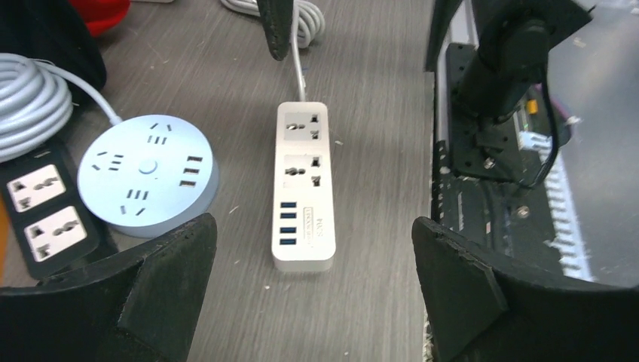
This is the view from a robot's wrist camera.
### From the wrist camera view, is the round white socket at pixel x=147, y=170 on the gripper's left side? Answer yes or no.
yes

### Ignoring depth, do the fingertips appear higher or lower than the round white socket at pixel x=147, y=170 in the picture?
In the picture, the fingertips appear lower than the round white socket at pixel x=147, y=170.

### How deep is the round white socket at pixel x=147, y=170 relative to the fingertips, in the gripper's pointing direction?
0.100 m ahead.

